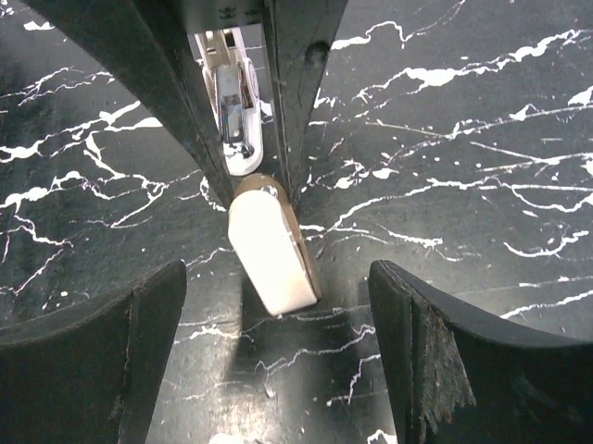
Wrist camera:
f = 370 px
true distance the spot at pixel 460,154 to the spot at pixel 361,152 (cm): 5.4
depth reading for the spot at pixel 460,154 (cm): 19.9
measured depth of the spot at pixel 500,73 (cm): 20.8
measured depth of the spot at pixel 133,245 (cm): 21.1
distance from camera to the spot at pixel 334,338 (cm): 18.3
proximity winner the spot at pixel 56,113 vs the spot at pixel 361,152: spot at pixel 361,152
the spot at pixel 500,73 distance from the spot at pixel 56,113 (cm): 28.4
